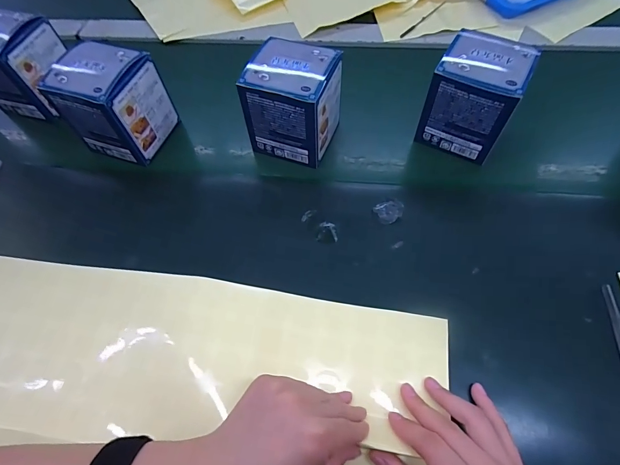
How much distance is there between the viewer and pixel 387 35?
0.498 meters

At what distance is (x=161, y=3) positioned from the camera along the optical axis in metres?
0.548

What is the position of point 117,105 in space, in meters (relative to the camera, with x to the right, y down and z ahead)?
(-0.188, -0.124, 0.337)

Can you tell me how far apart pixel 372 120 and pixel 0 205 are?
1.722 feet

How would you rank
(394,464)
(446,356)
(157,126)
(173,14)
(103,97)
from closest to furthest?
(394,464) → (446,356) → (103,97) → (157,126) → (173,14)

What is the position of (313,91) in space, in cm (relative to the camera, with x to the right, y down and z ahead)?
(0.3, -13.0, 31.6)

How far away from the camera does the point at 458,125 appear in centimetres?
35.9

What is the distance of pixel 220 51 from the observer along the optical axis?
578mm

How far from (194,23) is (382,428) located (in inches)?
23.41

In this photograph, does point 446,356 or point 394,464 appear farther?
point 446,356

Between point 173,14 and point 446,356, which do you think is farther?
point 173,14

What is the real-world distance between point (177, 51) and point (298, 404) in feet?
1.829

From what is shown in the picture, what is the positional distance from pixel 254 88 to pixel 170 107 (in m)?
0.143

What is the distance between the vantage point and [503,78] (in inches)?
12.43

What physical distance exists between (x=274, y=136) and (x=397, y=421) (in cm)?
28.7

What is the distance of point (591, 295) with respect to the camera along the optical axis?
302 millimetres

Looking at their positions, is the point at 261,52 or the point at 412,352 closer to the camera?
the point at 412,352

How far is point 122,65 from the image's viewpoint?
1.126 ft

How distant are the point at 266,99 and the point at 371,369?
26.3cm

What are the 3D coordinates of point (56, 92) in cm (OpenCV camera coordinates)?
(-24.6, -13.7, 33.5)

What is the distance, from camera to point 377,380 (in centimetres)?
28.0

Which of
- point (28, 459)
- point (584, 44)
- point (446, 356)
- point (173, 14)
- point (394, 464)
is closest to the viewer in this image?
point (28, 459)

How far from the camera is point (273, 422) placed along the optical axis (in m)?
0.200
